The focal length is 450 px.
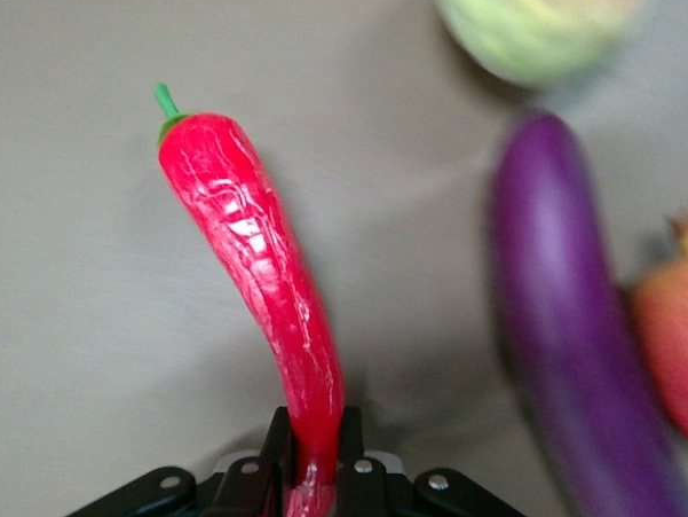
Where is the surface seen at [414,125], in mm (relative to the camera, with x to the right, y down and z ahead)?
(29, -54, 182)

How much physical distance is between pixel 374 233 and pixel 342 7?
96mm

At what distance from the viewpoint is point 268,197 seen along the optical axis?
0.434ft

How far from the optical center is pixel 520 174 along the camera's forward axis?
0.502ft

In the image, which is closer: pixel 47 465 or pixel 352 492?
pixel 352 492

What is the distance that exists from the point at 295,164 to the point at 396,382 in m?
0.092

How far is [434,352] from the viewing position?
17.0cm

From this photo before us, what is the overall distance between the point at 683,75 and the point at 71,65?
0.258m

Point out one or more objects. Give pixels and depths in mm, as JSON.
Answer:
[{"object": "red chili pepper", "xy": [262, 272], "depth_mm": 129}, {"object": "purple eggplant", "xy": [571, 353], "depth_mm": 146}]

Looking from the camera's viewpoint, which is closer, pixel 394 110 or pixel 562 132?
pixel 562 132

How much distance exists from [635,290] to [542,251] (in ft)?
0.124

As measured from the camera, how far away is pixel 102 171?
0.548 ft

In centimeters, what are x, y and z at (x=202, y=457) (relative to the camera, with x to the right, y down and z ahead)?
(-5.1, 7.1, 15.6)

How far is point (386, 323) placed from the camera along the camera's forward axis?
169mm

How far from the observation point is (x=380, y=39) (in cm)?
18.5

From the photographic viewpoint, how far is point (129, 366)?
15.8 cm

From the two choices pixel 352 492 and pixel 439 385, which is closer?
pixel 352 492

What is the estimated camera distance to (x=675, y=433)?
0.178 meters
